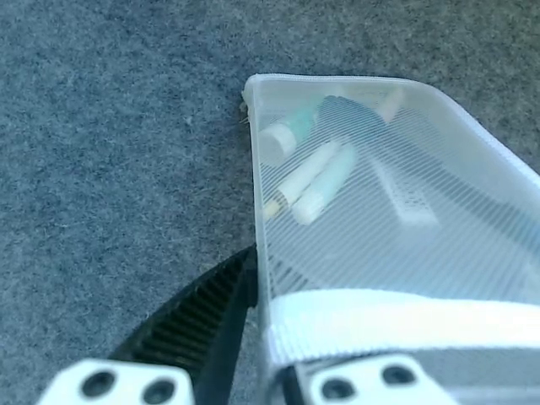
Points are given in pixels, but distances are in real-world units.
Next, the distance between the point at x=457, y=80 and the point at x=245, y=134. 14.8 centimeters
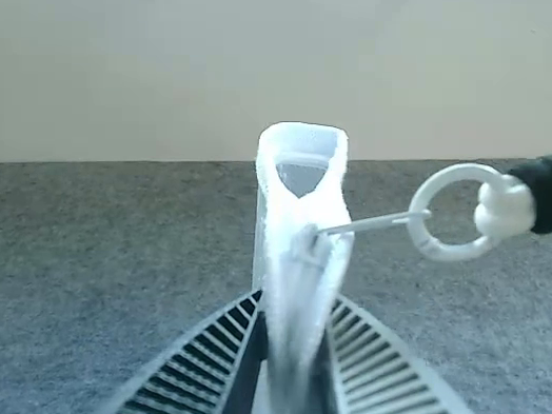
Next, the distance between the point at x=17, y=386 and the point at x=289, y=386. 28.1 centimeters
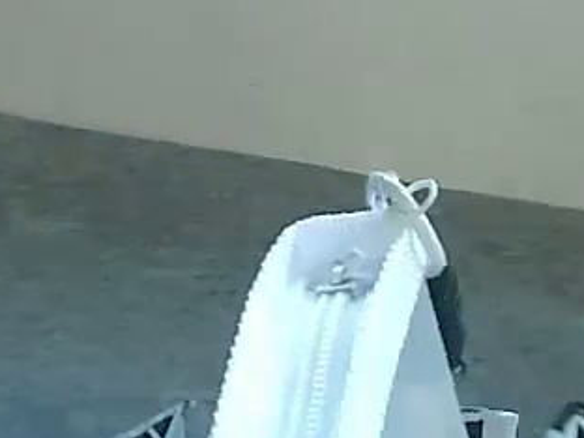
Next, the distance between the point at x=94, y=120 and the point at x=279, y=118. 14.2 centimeters
